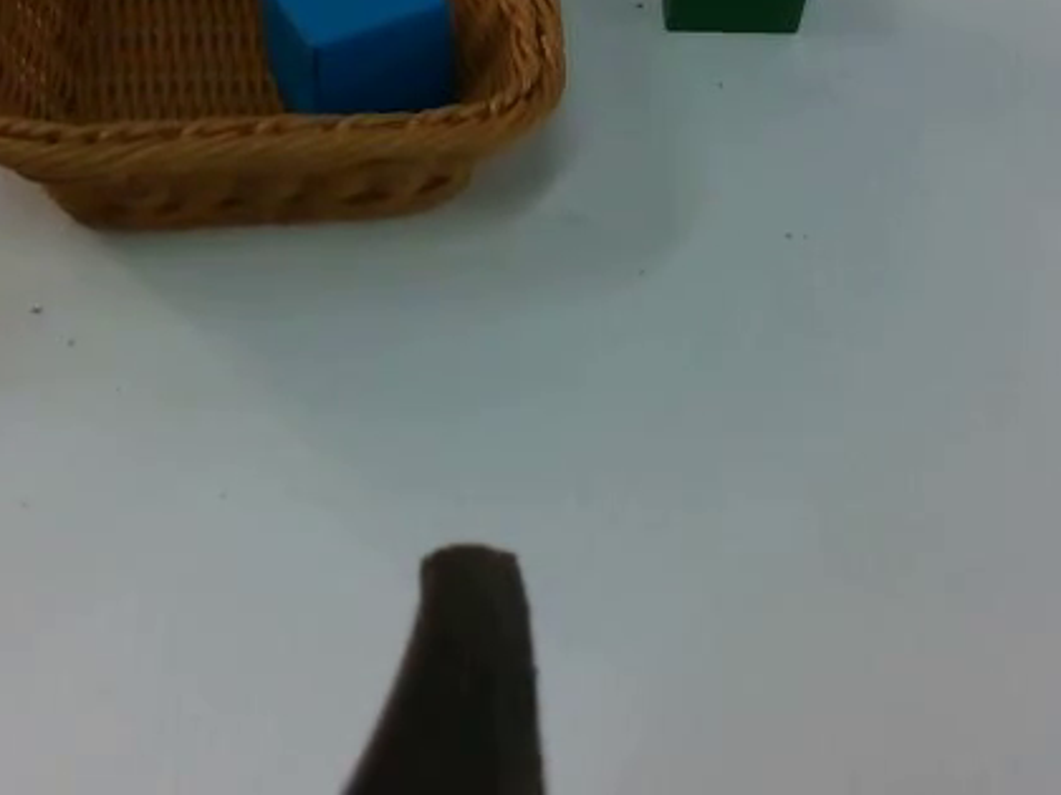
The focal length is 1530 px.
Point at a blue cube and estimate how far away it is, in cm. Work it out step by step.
Position in the image: (354, 11)
Edges: (265, 35), (448, 11)
Apparent size = √((448 − 265)² + (35 − 11)²) = 185 px
True size ≈ 6.4 cm
Depth = focal length × true size / apparent size = 1530 × 6.4 / 185 = 52.9 cm
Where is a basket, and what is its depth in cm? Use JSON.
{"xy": [102, 69], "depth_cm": 55.3}
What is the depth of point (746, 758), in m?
0.398
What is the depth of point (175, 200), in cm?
49.4
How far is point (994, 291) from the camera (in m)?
0.497
